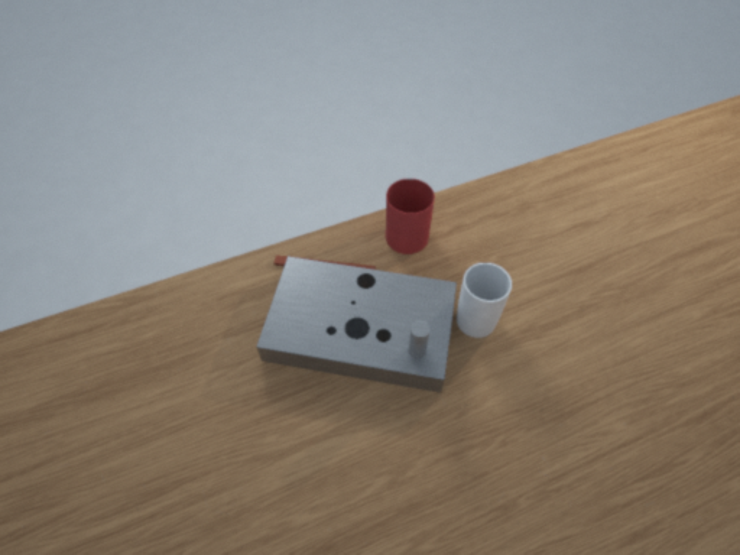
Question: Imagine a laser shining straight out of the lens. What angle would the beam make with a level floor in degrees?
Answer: 55

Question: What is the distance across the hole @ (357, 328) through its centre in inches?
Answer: 1.2

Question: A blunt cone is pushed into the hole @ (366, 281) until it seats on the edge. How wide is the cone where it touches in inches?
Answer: 0.9

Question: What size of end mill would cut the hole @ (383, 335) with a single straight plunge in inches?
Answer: 0.7

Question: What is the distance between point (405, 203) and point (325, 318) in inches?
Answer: 8.1

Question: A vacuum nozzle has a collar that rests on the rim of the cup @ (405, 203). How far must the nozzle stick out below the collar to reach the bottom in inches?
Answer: 3.1

